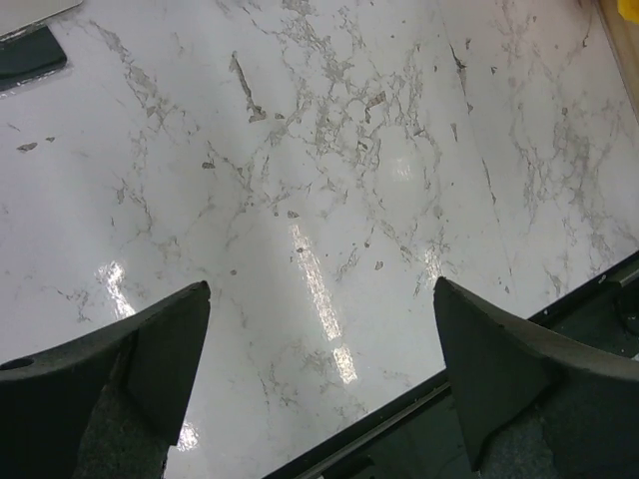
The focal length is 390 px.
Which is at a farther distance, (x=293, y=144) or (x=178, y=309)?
(x=293, y=144)

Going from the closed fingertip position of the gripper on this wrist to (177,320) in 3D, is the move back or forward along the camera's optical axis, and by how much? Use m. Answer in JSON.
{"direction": "back", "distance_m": 0.033}

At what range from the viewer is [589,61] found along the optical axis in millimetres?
524

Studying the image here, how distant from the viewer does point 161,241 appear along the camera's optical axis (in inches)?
12.57

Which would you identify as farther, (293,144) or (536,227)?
(536,227)

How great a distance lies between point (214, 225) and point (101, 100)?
0.129m

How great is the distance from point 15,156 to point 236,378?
24.3cm

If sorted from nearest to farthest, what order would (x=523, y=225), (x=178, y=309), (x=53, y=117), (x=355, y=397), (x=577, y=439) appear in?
1. (x=577, y=439)
2. (x=178, y=309)
3. (x=53, y=117)
4. (x=355, y=397)
5. (x=523, y=225)

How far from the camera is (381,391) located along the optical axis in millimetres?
402

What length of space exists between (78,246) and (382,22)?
35.3cm

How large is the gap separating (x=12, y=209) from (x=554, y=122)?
0.580 meters

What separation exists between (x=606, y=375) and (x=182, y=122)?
1.093 ft

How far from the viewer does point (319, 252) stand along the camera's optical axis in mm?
373

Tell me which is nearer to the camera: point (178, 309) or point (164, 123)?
point (178, 309)

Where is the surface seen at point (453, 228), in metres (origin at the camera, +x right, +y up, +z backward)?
(0.143, 0.015, -0.435)

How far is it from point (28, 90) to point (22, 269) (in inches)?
5.19

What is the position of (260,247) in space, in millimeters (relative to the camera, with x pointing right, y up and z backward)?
(-58, -6, -351)

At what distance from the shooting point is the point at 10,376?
0.065 meters

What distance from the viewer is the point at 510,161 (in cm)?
46.8

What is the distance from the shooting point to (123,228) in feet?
1.011

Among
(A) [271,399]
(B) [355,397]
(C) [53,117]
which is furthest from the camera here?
(B) [355,397]

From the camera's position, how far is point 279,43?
35.6cm

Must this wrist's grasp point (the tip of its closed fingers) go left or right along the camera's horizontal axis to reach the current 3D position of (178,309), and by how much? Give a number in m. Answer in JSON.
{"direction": "left", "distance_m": 0.043}

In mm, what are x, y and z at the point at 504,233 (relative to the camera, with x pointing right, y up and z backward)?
(214, 10, -465)

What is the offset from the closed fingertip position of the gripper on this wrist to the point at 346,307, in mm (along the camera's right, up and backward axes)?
(23, -47, -236)

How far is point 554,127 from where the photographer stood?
49.8 centimetres

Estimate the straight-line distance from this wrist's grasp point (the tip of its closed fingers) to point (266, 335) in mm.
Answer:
221
